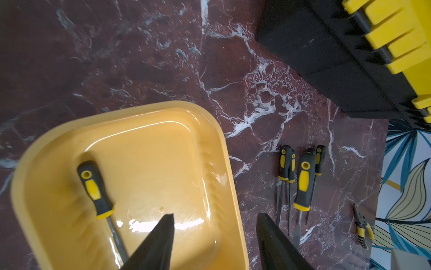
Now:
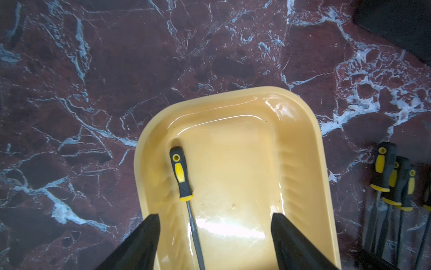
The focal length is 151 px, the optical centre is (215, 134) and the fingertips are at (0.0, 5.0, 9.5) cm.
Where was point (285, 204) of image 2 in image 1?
[209, 197]
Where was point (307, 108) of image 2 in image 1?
[213, 120]
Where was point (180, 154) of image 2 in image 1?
[91, 170]
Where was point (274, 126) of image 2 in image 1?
[195, 130]
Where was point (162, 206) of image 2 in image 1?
[72, 230]
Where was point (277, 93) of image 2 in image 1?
[188, 107]
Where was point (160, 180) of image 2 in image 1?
[67, 201]
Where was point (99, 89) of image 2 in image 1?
out of view
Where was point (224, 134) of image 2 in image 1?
[146, 142]
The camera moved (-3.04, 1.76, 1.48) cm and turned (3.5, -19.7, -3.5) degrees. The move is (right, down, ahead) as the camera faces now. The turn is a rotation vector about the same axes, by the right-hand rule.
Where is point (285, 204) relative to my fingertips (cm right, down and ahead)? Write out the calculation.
In image 1: (209, 197)
Lens distortion: small
Without the rotation = (209, 197) rotated by (-3.5, 19.7, 3.5) degrees = (258, 212)
Shift in x = 258 - 285 = -27 px
Pixels from centre = 258 - 215 = 43 px
Depth = (focal length * move right - pixels from centre * move ahead) / shift = (151 * (-3.04) - 43 * 1.48) / (-27) = (-459.04 - 63.64) / (-27) = -522.68 / (-27) = 19.4 cm
Right of the camera ~ 9.1 cm
Down from the camera ~ 8.5 cm
From the fingertips = (right, down, depth) - fingertips = (9.1, 8.5, 19.4) - (0.0, 5.0, 9.5) = (9.1, 3.5, 9.9) cm
Would the fingertips close on that exact spot? no
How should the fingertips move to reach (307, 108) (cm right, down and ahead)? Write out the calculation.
In image 1: (213, 120)
Lens distortion: small
Without the rotation = (213, 120) rotated by (-3.5, 19.7, 3.5) degrees = (267, 130)
Shift in x = 267 - 307 = -40 px
Pixels from centre = 267 - 215 = 52 px
Depth = (focal length * move right - pixels from centre * move ahead) / shift = (151 * (-3.04) - 52 * 1.48) / (-40) = (-459.04 - 76.96) / (-40) = -536 / (-40) = 13.4 cm
Right of the camera = (x - centre x) * depth / focal length = (307 - 215) * 13.4 / 151 = 8.2 cm
Down from the camera = (y - centre y) * depth / focal length = (108 - 134) * 13.4 / 151 = -2.3 cm
From the fingertips = (right, down, depth) - fingertips = (8.2, -2.3, 13.4) - (0.0, 5.0, 9.5) = (8.2, -7.3, 3.9) cm
Would the fingertips close on that exact spot? no
